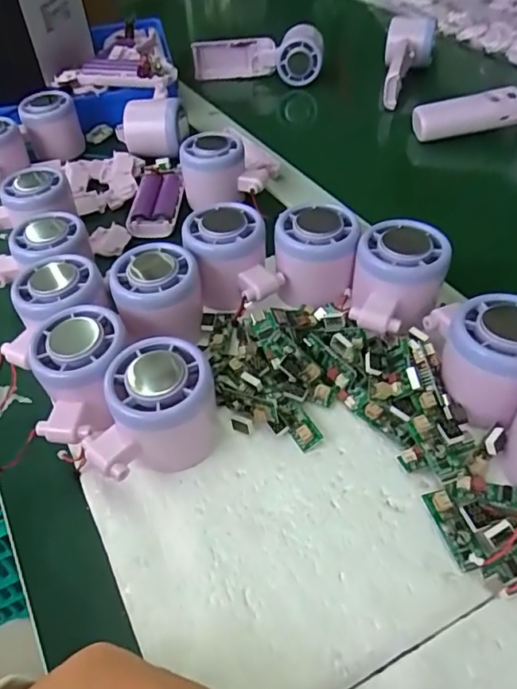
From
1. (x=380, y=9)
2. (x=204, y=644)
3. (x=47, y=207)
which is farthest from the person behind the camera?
(x=380, y=9)

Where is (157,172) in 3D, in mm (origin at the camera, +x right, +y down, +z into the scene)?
(-97, -164, 513)

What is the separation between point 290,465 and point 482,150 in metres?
0.450

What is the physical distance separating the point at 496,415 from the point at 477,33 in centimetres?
65.8

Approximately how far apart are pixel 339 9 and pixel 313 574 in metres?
1.355

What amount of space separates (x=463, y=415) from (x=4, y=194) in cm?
37.5

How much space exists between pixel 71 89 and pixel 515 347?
1.743 ft

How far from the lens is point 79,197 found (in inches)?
20.08

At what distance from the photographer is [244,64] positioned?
68.7cm

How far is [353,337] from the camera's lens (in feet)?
1.106

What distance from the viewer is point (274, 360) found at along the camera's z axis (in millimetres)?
327

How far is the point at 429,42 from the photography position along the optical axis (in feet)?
2.180

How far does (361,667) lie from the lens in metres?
0.230

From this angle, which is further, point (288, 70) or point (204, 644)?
point (288, 70)

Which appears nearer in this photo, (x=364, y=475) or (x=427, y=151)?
(x=364, y=475)

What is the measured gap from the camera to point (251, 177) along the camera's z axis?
1.539ft

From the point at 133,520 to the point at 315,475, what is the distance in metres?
0.100

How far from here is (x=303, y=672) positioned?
8.95 inches

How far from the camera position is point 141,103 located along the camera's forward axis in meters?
0.534

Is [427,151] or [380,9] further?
[380,9]

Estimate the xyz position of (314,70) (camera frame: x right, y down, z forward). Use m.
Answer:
(0.067, -0.332, 0.667)

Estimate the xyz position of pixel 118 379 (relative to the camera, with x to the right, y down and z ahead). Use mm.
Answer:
(-73, 18, 277)

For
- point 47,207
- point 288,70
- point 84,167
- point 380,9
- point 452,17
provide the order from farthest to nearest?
point 380,9, point 452,17, point 288,70, point 84,167, point 47,207
